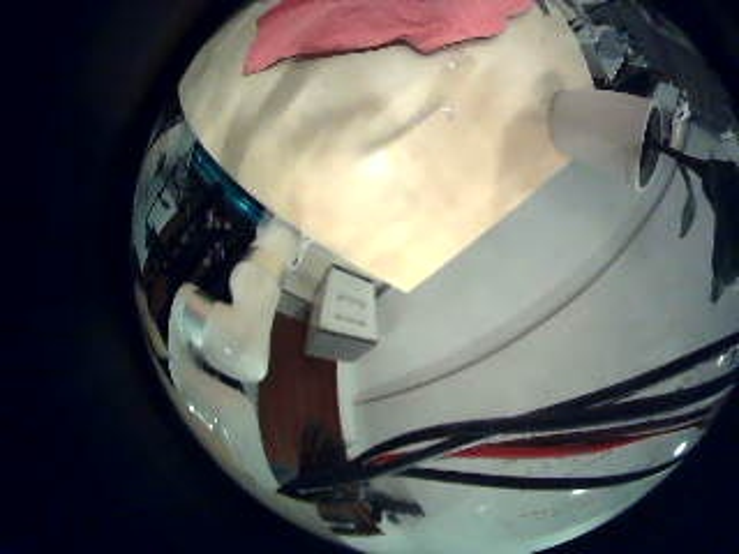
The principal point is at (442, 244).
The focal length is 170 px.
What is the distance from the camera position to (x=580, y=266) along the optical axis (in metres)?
0.62

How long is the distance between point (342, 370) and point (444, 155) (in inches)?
63.00

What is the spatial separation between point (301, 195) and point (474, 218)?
14.19 inches

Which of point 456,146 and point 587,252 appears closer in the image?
point 456,146

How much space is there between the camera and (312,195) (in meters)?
0.26

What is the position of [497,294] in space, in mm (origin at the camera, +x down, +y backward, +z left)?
(245, -803, -262)

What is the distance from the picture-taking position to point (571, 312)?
553mm

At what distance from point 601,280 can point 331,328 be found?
136.3 cm

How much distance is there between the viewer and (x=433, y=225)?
14.76 inches

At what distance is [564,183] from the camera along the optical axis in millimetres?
845

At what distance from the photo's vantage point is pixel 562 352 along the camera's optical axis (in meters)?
0.50

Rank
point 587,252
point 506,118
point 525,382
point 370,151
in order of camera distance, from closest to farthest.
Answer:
point 370,151 < point 506,118 < point 525,382 < point 587,252

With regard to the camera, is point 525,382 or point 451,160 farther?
point 525,382

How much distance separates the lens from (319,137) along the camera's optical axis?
0.21m

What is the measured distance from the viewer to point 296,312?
1.19m

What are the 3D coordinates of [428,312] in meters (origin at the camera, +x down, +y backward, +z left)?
(0.416, -1.001, 0.093)

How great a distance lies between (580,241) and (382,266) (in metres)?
0.82

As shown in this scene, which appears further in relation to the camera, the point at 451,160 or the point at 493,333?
the point at 493,333

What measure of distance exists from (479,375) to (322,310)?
942 mm

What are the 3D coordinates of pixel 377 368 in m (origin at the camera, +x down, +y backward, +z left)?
(0.870, -1.002, 0.463)

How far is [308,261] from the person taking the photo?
1130 mm

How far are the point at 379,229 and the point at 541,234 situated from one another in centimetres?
78.1

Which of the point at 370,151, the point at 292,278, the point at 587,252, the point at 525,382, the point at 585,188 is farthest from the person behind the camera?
the point at 292,278
